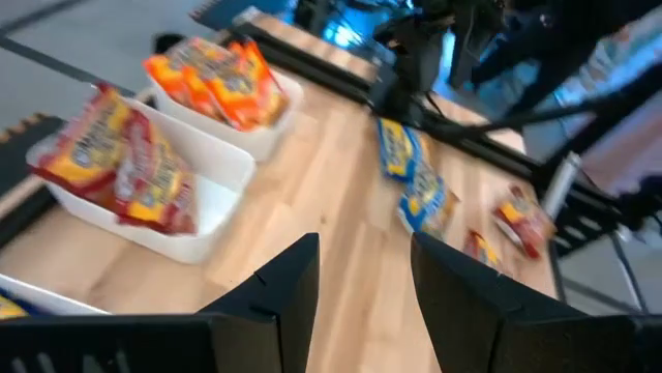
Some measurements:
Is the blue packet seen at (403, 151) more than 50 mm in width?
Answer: Yes.
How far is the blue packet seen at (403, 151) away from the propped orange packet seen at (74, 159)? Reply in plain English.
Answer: The direct distance between the blue packet seen at (403, 151) and the propped orange packet seen at (74, 159) works out to 476 mm.
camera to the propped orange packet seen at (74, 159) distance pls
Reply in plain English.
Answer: From where the picture was taken, the propped orange packet seen at (74, 159) is about 327 mm away.
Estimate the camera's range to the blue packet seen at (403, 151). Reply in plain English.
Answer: The blue packet seen at (403, 151) is at a depth of 607 mm.
